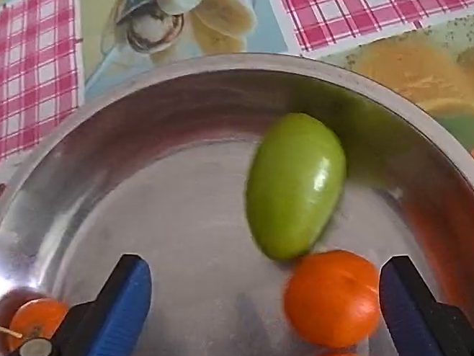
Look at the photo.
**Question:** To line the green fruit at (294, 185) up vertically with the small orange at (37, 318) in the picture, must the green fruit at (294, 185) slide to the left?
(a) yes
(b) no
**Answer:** (a) yes

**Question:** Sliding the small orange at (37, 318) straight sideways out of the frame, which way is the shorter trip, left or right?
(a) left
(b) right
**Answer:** (a) left

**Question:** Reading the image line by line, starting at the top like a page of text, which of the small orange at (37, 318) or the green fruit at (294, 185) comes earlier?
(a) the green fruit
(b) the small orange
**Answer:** (a) the green fruit

